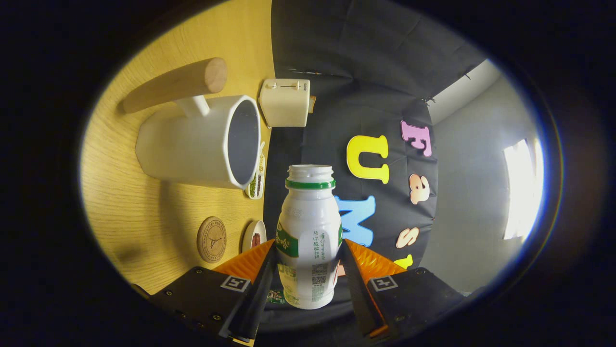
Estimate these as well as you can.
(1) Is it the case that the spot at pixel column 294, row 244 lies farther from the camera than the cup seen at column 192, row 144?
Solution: yes
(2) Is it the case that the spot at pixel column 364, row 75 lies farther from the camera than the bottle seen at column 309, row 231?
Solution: yes
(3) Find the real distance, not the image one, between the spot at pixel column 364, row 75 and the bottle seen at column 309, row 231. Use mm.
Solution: 1121mm
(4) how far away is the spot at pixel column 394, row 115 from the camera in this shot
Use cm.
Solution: 87.7cm
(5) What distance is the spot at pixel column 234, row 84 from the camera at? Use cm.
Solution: 24.7cm
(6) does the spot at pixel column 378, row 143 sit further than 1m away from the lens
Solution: no
